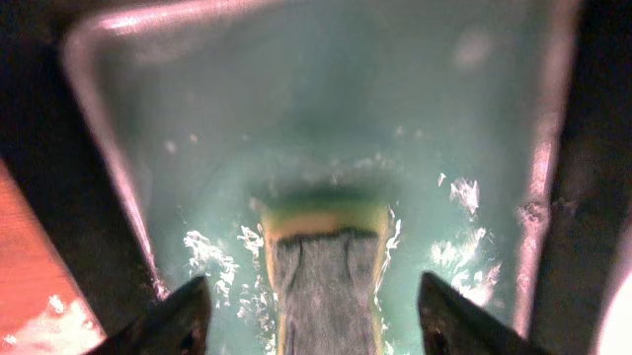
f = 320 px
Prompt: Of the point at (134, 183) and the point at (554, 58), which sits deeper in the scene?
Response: the point at (134, 183)

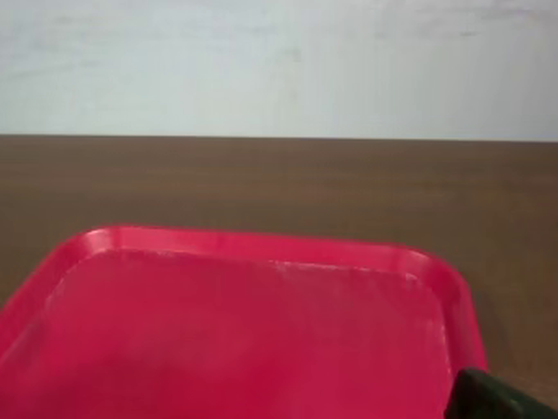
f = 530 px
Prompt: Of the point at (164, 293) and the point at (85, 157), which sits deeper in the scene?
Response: the point at (85, 157)

